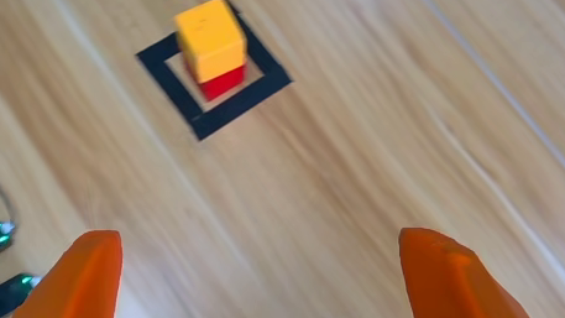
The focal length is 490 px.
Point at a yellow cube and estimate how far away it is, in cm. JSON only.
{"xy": [210, 35], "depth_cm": 35.7}
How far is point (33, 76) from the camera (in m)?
0.43
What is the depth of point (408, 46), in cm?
44.7
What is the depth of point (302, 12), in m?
0.45
